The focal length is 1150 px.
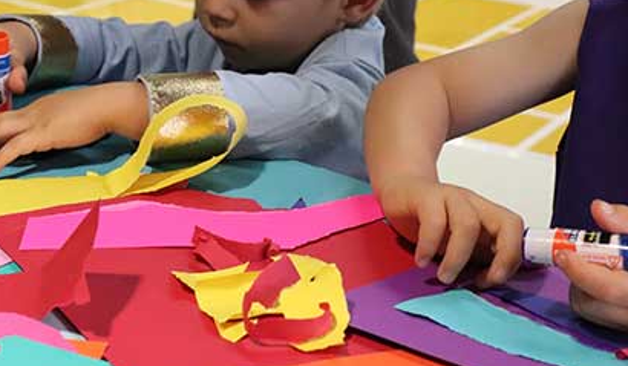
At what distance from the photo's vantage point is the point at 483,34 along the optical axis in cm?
295

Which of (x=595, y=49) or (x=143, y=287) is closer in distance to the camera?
(x=143, y=287)

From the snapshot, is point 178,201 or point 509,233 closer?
point 509,233

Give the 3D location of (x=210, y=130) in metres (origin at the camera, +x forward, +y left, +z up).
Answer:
(0.90, 0.08, 0.04)

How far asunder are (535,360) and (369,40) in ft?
1.89

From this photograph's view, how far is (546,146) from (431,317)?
1666mm

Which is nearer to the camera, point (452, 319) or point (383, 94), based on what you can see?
point (452, 319)

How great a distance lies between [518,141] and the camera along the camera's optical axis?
90.0 inches

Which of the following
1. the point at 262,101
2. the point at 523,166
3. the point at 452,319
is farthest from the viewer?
the point at 523,166

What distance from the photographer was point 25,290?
68cm

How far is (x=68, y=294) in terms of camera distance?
67cm

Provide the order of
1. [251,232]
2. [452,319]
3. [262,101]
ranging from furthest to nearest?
[262,101] → [251,232] → [452,319]

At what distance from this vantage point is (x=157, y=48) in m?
1.22

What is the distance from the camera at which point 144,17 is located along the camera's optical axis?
10.0 ft

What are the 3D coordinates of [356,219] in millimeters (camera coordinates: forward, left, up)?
(798, -29, -25)

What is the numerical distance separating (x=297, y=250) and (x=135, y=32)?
1.74 feet

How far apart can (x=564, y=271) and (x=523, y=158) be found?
159 centimetres

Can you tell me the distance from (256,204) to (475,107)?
23 cm

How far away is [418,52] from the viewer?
2.79 m

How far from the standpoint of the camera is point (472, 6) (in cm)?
325

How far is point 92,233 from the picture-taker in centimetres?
70

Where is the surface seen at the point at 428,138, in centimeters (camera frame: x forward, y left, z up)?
(90, -9, 3)

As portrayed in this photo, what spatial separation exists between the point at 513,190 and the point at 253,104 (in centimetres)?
119
